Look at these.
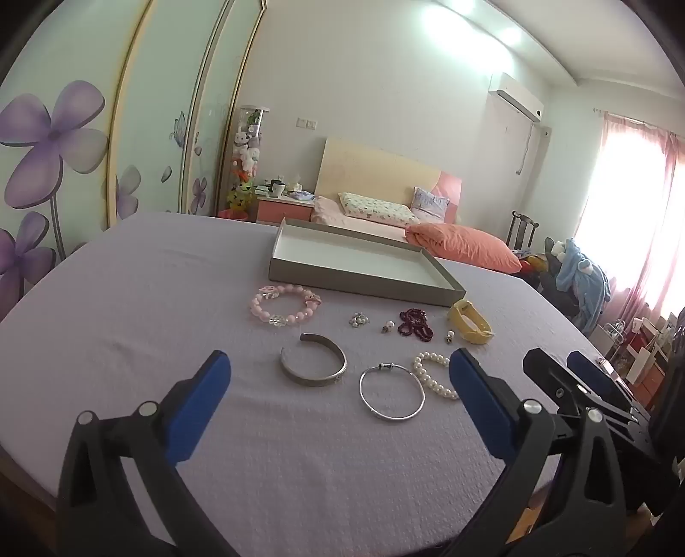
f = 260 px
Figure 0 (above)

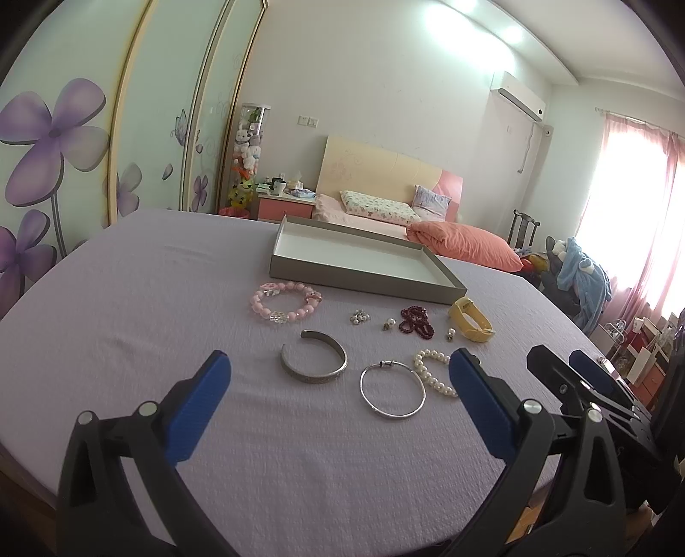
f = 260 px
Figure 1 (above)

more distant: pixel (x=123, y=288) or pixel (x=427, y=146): Pixel (x=427, y=146)
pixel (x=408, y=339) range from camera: 0.32 m
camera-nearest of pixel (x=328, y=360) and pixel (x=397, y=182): Pixel (x=328, y=360)
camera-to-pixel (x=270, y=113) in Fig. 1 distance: 1.92 m
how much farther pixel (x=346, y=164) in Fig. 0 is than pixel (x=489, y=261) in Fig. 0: 0.76 m
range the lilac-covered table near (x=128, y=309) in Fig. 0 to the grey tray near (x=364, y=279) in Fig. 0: 0.32 m
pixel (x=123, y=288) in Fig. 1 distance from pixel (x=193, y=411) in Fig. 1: 0.29 m
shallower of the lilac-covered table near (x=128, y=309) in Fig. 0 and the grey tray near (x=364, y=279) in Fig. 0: The lilac-covered table
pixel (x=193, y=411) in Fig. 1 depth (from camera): 0.07 m
